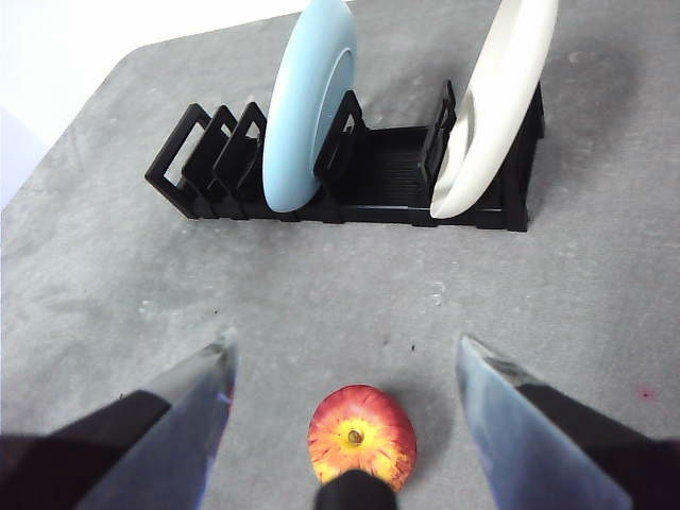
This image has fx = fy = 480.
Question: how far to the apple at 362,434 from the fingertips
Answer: about 7.5 in

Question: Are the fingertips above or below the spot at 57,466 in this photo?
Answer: above

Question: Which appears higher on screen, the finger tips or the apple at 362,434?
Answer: the finger tips

